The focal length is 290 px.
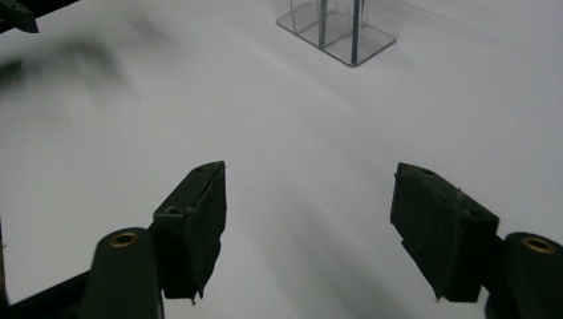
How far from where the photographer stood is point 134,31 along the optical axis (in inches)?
14.98

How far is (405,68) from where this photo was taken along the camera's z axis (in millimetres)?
243

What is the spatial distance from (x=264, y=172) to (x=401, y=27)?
201 mm

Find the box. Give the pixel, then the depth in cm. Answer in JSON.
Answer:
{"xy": [345, 27], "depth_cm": 28.3}

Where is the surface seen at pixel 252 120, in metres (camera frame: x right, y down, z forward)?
(-0.023, -0.033, 0.241)

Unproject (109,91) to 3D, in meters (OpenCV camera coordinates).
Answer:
(-0.186, -0.074, 0.311)

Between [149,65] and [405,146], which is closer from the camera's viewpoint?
[405,146]

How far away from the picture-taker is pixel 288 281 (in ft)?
0.532

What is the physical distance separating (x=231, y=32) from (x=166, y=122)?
0.464 feet

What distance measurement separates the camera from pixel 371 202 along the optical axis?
0.180 meters

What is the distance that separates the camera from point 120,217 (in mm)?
211

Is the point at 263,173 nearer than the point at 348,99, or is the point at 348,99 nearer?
the point at 263,173

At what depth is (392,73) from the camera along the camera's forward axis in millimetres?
243

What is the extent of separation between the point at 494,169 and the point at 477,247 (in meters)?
0.143

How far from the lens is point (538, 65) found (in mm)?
220

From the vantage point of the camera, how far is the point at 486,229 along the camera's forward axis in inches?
2.53

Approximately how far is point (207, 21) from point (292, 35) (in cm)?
12.3

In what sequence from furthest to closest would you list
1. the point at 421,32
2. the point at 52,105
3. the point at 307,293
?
1. the point at 52,105
2. the point at 421,32
3. the point at 307,293
